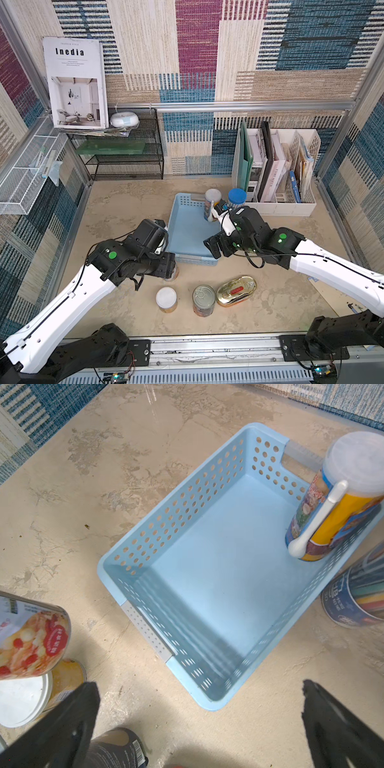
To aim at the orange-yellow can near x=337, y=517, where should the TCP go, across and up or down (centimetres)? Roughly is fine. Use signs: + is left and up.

(-14, 4)

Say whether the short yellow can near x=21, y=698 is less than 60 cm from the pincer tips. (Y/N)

Y.

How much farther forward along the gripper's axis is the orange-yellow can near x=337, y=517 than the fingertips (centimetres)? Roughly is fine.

17

